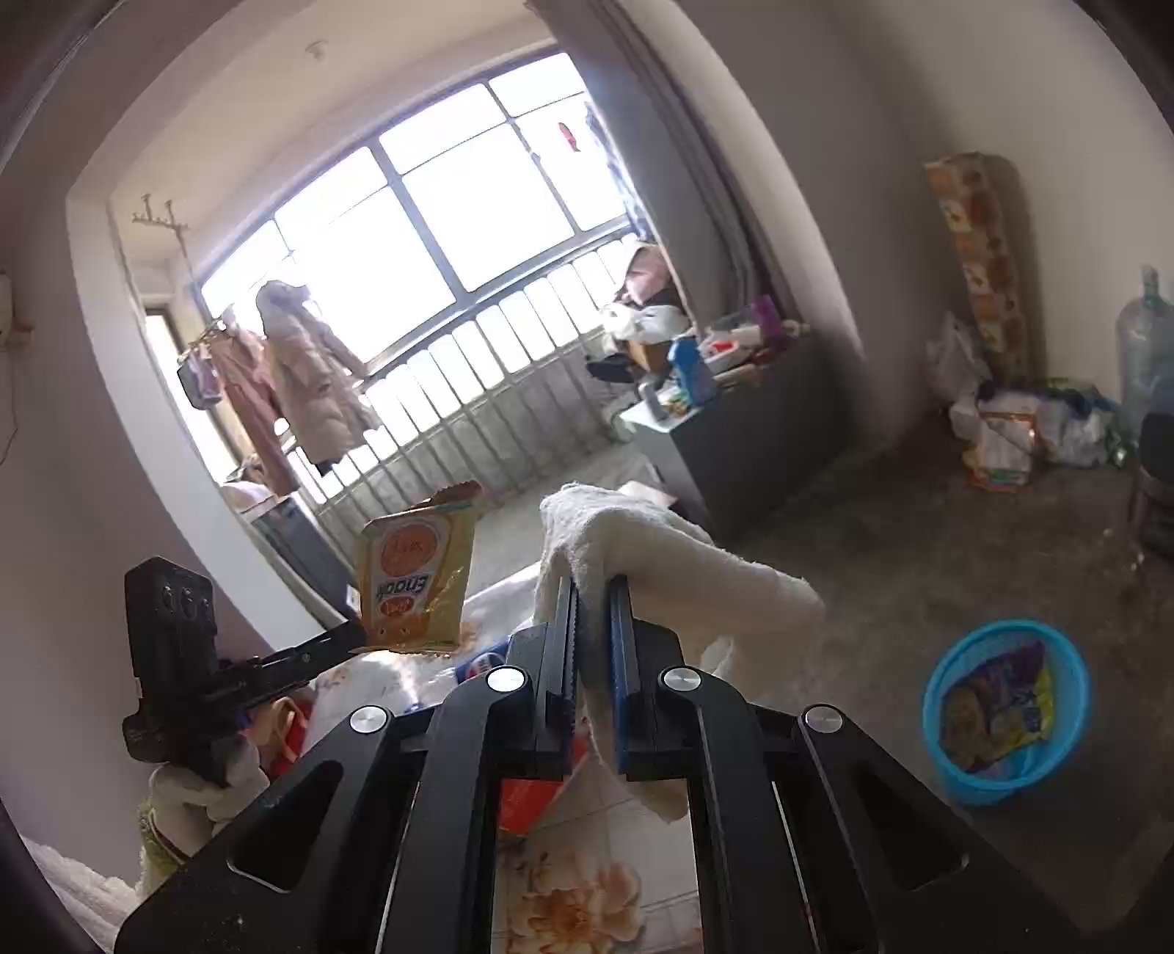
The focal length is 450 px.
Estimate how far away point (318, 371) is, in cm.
153.4
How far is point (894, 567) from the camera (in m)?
0.860
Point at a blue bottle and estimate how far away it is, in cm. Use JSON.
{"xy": [695, 376], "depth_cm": 112.8}
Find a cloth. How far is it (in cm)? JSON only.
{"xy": [328, 419], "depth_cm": 167.0}
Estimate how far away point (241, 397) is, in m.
1.483
